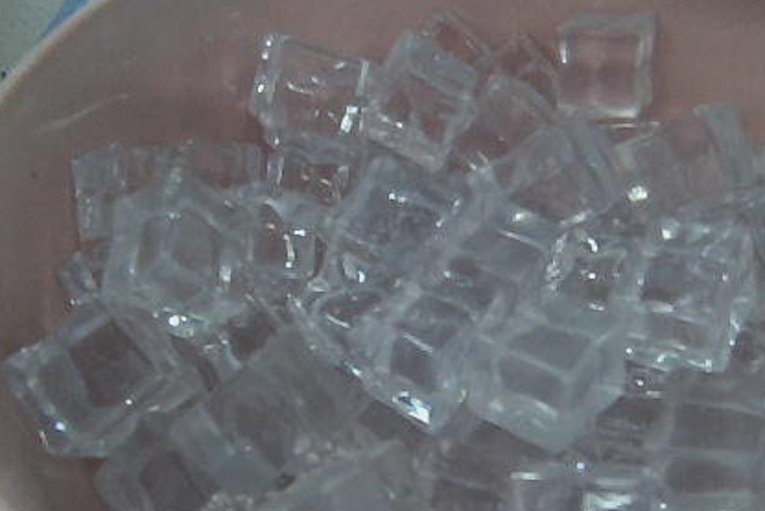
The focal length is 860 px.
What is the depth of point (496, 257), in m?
0.18
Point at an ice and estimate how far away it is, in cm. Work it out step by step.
Location: (605, 50)
Edge pixels: (606, 13), (606, 117)
Span in the image = 117 − 13 = 104 px
Physical span ≈ 2.6 cm
Distance = focal length × physical span / span in the image = 860 × 2.6 / 104 = 21.5 cm
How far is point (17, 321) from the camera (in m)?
0.16
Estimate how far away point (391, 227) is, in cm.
19.5
